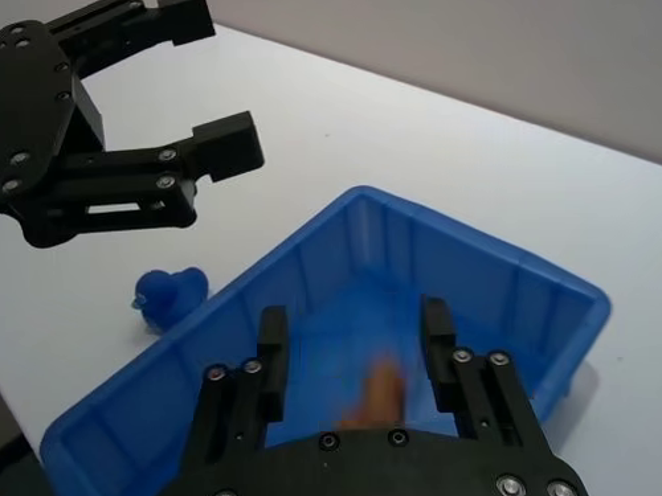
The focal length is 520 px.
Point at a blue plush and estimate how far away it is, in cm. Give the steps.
Pixel: (167, 296)
Endpoints: (142, 313), (199, 268)
Span in pixels = sqrt((199 - 142)^2 + (313 - 268)^2) = 73 px
Physical span: about 4.9 cm
Depth = focal length * physical span / span in pixels = 520 * 4.9 / 73 = 34.9 cm
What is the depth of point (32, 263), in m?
0.435
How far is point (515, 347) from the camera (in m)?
0.330
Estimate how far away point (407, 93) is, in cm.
59.9
